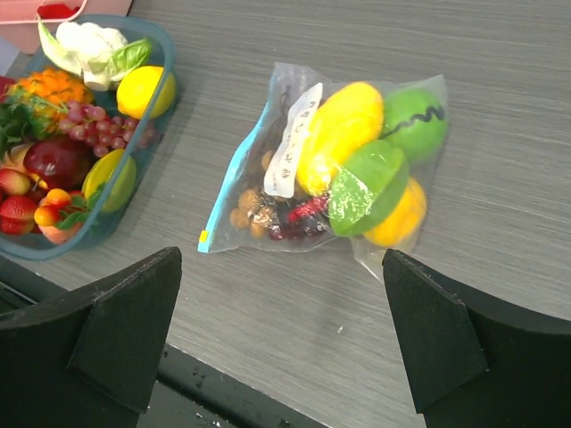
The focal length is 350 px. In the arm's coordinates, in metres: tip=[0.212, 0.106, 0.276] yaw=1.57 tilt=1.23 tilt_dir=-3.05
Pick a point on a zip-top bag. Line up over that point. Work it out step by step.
Zip-top bag: pixel (330, 169)
Spot straight below the gripper: (342, 307)
Error right in the picture ≈ 0.006 m (as if seen from straight overhead; perspective puts the point's pixel left of the landing spot)
Error up in the picture ≈ 0.112 m
Picture right, in the arm's axes = (cos(yaw), sin(yaw)) = (cos(1.57), sin(1.57)) = (0.001, 1.000)
Picture up, in the arm's axes = (-sin(yaw), cos(yaw)) = (-1.000, 0.001)
Move = error right × picture right + error up × picture up = 0.006 × (0.001, 1.000) + 0.112 × (-1.000, 0.001) = (-0.112, 0.006) m
Goal = tip + move = (0.212, 0.106) + (-0.112, 0.006) = (0.100, 0.112) m
Distance to move = √((-0.112)² + 0.006²) = 0.112 m
Lined up before moving (within 0.02 m)? 0.112 ≥ 0.02, so no
